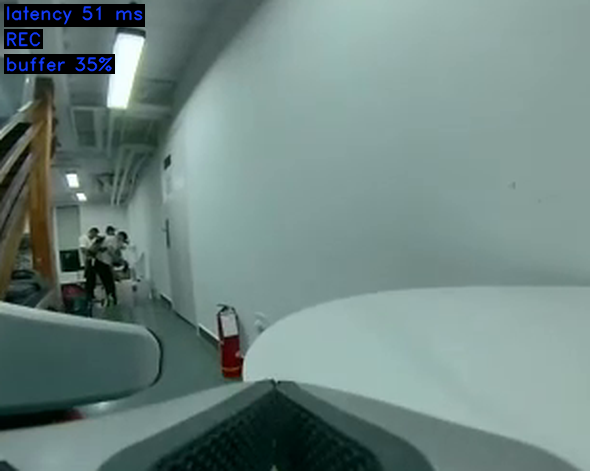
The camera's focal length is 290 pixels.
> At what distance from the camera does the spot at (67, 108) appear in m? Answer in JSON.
{"value_m": 2.5}
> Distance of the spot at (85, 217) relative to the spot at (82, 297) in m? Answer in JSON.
{"value_m": 2.4}
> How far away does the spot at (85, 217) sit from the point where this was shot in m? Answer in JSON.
{"value_m": 4.8}
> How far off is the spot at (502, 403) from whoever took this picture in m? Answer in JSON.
{"value_m": 0.2}
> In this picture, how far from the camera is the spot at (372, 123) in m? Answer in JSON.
{"value_m": 0.9}
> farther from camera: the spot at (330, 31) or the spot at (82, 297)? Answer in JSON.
{"value": "spot at (82, 297)"}
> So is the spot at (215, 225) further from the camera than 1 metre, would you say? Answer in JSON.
{"value": true}
